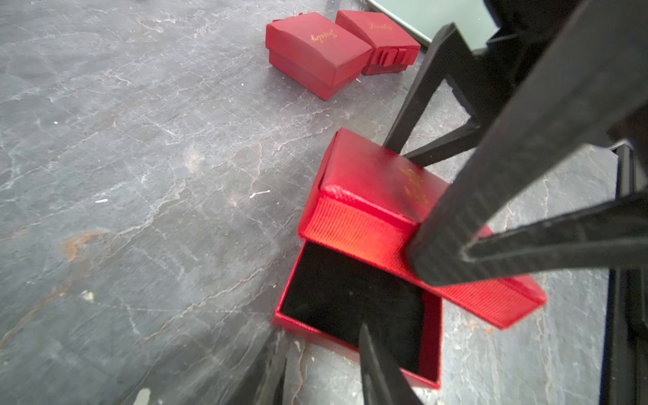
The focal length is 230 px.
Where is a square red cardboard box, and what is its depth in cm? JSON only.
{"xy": [349, 220], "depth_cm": 7.1}
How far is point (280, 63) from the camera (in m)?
0.244
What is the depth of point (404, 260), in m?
0.076
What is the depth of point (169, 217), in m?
0.141
